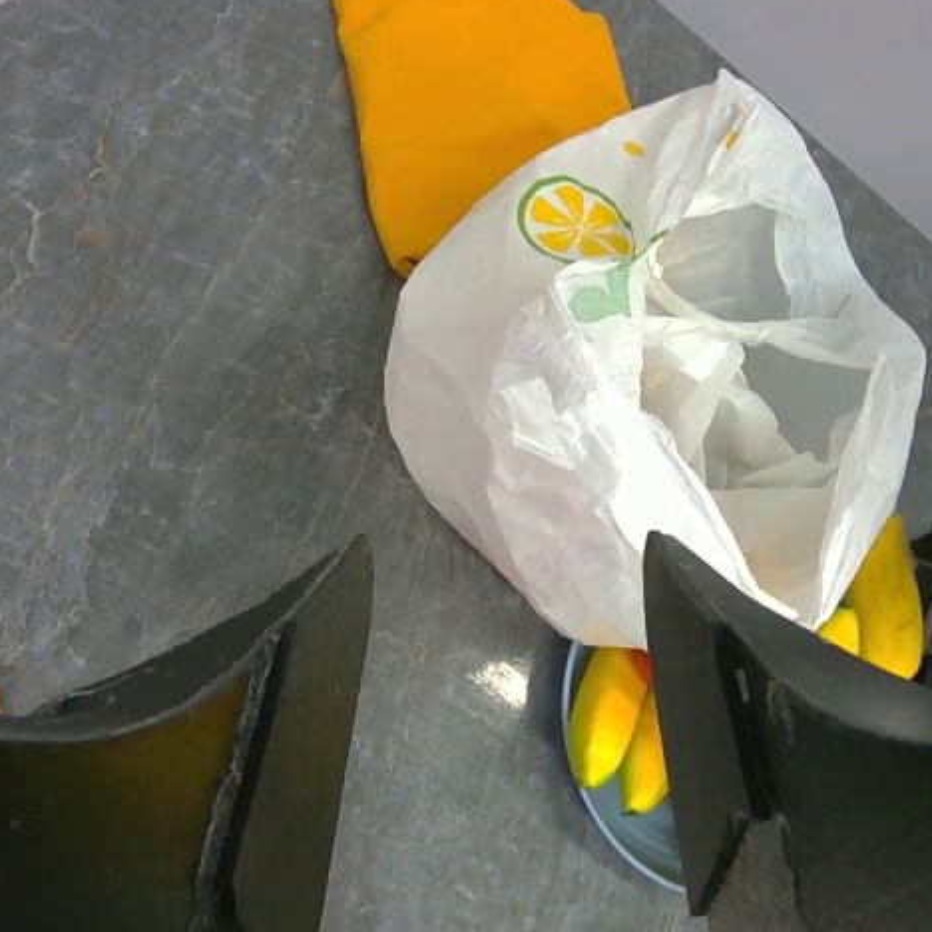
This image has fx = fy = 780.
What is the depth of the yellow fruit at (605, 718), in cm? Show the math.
Physical span ≈ 3.2 cm
Edge pixels: (574, 708), (633, 727)
Apparent span = √((633 − 574)² + (727 − 708)²) = 62 px
Depth = focal length × physical span ÷ apparent span = 780 × 3.2 ÷ 62 = 40.3 cm
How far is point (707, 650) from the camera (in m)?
0.101
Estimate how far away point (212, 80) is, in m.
0.494
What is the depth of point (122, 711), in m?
0.070
